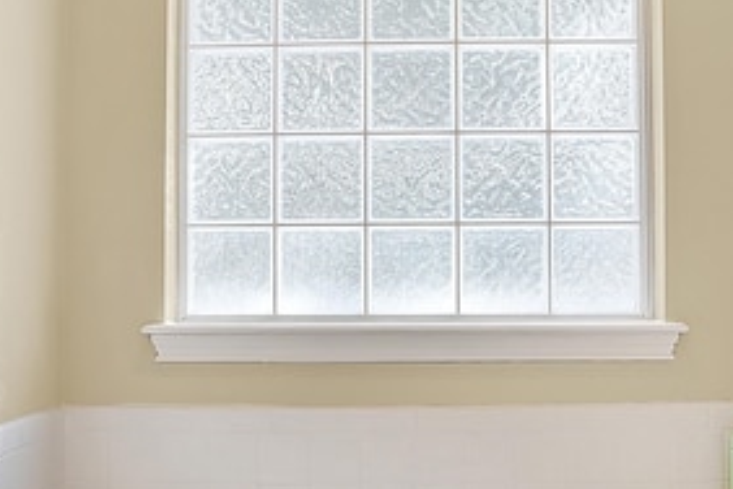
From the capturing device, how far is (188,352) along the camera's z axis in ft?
5.97

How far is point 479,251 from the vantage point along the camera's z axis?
1909mm

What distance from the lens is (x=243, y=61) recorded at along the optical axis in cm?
198

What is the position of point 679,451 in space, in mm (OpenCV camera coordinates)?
(648, 427, 1732)

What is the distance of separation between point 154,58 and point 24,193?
1.32 feet

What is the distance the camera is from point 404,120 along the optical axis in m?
1.95

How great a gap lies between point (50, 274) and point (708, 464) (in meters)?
1.41

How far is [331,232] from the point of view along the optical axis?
6.37 ft

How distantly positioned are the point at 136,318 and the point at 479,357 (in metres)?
0.73

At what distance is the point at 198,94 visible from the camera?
1988 mm

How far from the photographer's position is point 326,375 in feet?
5.90

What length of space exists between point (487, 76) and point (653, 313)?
636mm

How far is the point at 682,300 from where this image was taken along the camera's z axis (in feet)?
5.82

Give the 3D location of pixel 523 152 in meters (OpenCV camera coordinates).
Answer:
(0.35, -0.20, 1.92)

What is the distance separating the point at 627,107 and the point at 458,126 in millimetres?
376

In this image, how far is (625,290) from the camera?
1.87 metres

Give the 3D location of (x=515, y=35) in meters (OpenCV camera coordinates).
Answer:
(0.34, -0.46, 1.94)

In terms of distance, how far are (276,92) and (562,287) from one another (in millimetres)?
768
